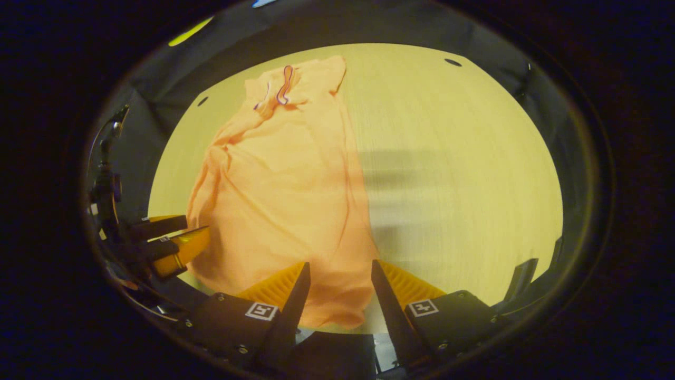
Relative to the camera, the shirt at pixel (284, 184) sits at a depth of 19.6 cm.
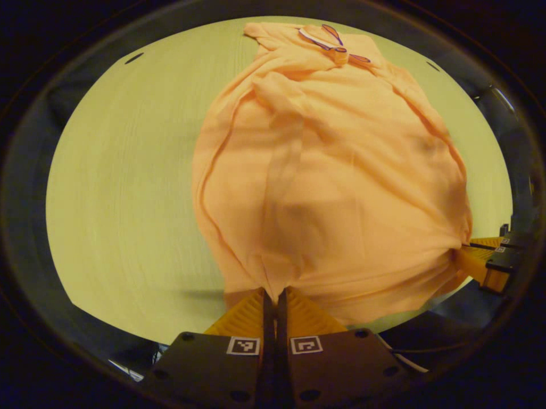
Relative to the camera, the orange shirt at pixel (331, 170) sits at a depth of 14.3 cm.
